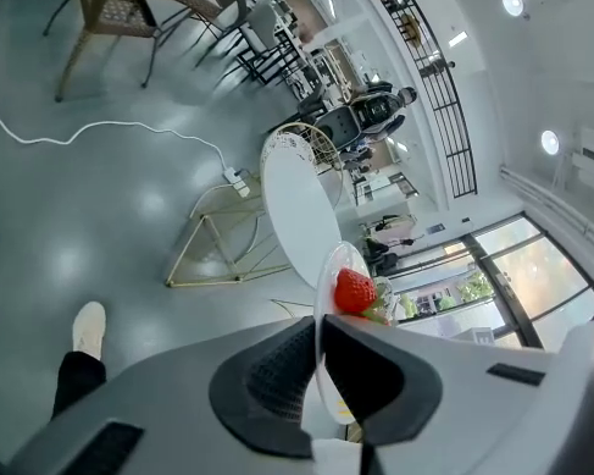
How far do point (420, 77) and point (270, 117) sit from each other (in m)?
3.835

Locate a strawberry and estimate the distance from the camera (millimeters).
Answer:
(351, 291), 124 millimeters

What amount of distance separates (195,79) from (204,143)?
676 mm

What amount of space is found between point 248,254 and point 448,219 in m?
5.150

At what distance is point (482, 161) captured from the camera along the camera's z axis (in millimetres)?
3323

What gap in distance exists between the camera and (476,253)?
3.037 metres

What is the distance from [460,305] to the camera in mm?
2703

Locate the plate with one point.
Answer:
(326, 296)

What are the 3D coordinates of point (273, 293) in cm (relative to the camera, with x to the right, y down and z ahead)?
(-16.9, 40.4, 131.1)

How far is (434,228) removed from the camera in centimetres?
401.1

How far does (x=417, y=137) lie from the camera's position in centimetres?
377.4

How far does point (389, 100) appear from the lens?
120.0cm

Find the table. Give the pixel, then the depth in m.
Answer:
(297, 210), 0.512 m

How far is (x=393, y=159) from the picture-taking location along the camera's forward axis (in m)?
5.363

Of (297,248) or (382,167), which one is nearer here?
(297,248)

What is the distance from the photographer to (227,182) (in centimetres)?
122.9

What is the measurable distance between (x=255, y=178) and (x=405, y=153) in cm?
522.8

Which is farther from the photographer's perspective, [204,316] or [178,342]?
[204,316]

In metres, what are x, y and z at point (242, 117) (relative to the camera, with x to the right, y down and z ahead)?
(-0.564, -1.165, 1.602)

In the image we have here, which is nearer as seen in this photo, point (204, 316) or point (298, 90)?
point (204, 316)
